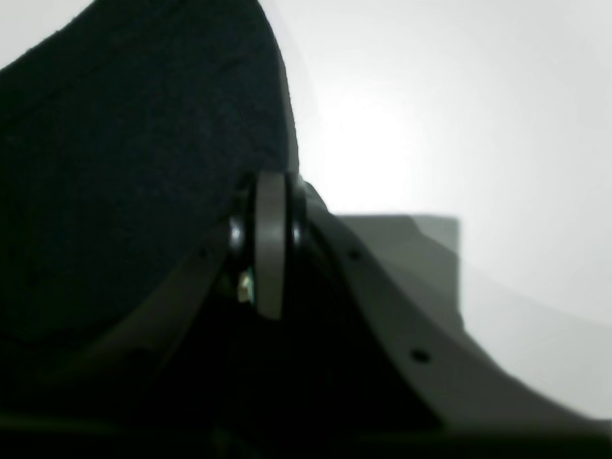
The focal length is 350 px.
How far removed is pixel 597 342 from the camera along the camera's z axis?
4.13 inches

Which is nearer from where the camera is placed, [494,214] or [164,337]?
[164,337]

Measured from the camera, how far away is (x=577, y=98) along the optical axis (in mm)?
101

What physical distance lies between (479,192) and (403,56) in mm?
46

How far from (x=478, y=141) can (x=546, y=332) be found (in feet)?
0.19

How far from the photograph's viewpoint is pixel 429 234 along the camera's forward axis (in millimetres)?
110

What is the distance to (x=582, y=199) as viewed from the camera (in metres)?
0.10

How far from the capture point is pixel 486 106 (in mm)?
104

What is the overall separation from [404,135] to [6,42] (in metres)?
0.15

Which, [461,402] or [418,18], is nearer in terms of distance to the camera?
[461,402]

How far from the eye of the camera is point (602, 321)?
10.4 cm

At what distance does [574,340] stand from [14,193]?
19.9 centimetres

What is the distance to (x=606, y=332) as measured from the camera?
104 millimetres

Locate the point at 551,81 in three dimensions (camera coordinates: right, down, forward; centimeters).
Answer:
(6.7, -4.1, 10.2)

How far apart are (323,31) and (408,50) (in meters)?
0.03

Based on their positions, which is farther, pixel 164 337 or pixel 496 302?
pixel 496 302

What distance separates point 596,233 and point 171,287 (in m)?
0.11

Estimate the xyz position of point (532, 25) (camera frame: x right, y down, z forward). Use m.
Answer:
(0.062, -0.056, 0.101)

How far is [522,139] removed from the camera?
0.340ft

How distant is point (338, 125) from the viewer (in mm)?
111

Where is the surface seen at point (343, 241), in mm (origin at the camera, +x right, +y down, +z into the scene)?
(9, 3, 87)
